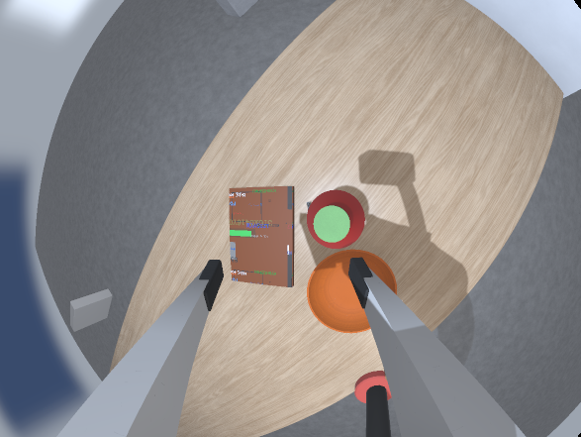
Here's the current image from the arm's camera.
distance from camera to the bottle at (336,219)? Answer in a sentence.
Answer: It's roughly 18.0 centimetres from the lens.
How far is the book at (262,235) from me, looking through this camera? Answer in a sentence.
Answer: Its depth is about 38.5 centimetres.
am i right that the bowl at (339,292) is further from camera than pixel (353,214)
Yes or no?
Answer: Yes
what is distance of pixel (111,247) to the camera
Answer in a sentence.
Answer: It's 160.6 centimetres away.
Compute the depth of pixel (235,188) in camera coordinates. Tell me briefly.
Answer: 39.3 centimetres.
Checking: how far is pixel (121,151) from my camera right now? Tell me briefly.
Answer: 150.4 centimetres from the camera.
Find the depth of pixel (309,95). Answer in a sentence.
Answer: I'd say 36.1 centimetres.
